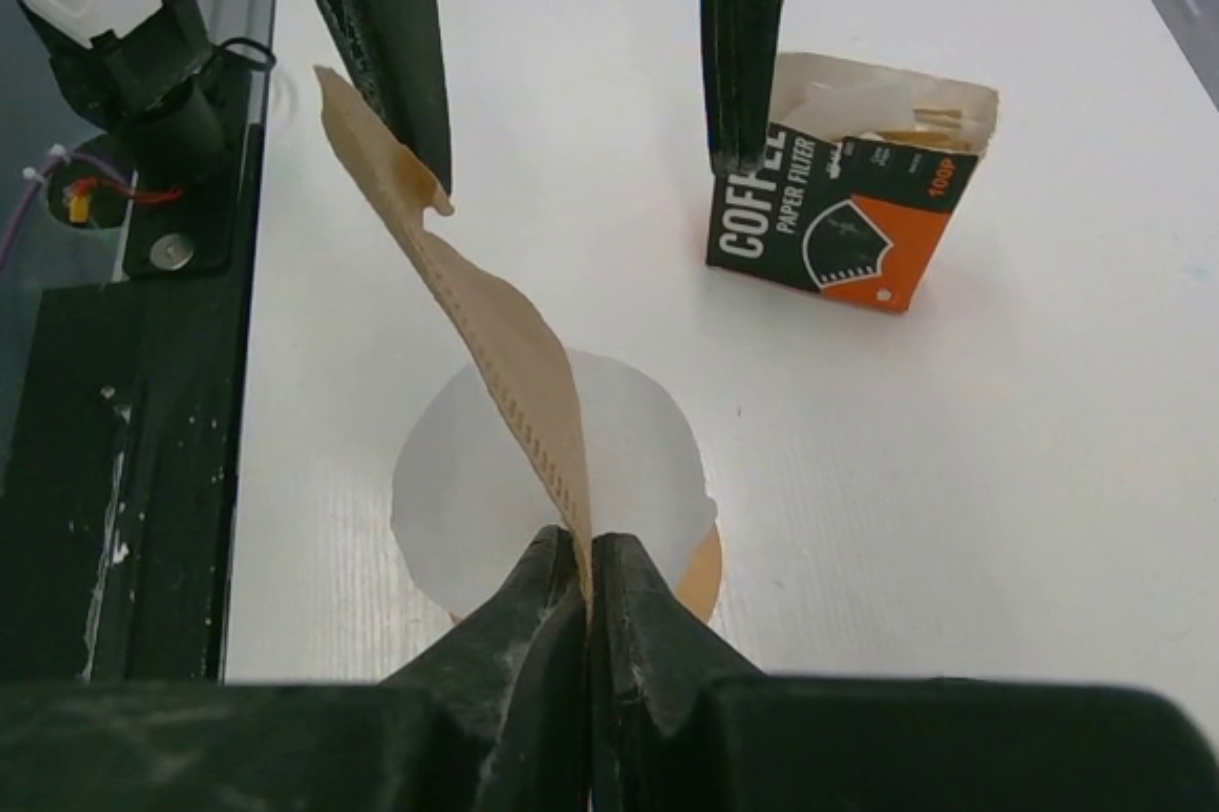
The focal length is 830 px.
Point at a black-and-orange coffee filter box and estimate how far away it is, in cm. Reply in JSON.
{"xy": [875, 147], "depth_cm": 41.9}
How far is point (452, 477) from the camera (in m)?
0.272
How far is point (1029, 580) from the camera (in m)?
0.448
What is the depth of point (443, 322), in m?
0.529
